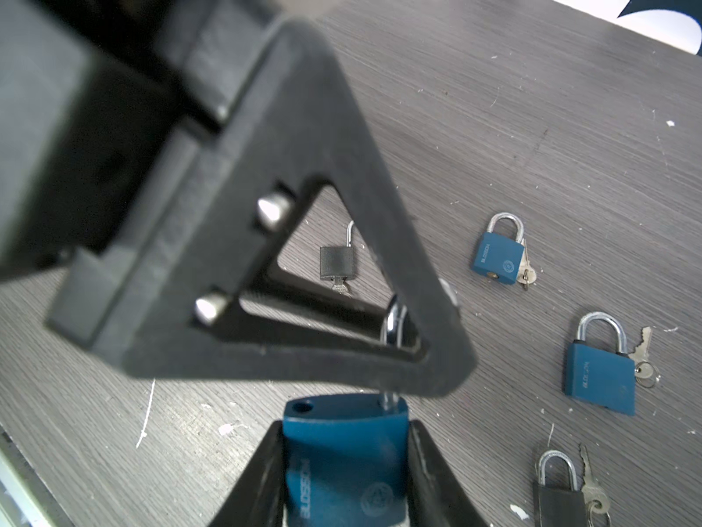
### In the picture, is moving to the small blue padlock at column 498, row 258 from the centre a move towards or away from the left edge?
away from

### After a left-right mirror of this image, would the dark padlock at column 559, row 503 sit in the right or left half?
left

